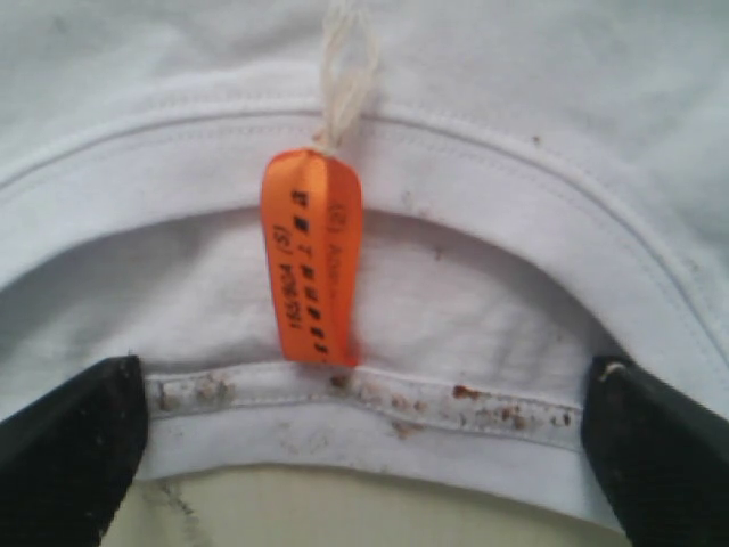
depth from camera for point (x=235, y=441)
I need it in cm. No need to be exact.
13 cm or so.

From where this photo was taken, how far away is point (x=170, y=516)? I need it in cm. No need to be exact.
13 cm, roughly.

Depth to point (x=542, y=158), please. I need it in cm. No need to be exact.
Depth: 11 cm.

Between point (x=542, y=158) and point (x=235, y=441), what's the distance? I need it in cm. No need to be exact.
Just about 9 cm.

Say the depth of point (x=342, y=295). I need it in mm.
102 mm.

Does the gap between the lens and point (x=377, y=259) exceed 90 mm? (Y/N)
Y

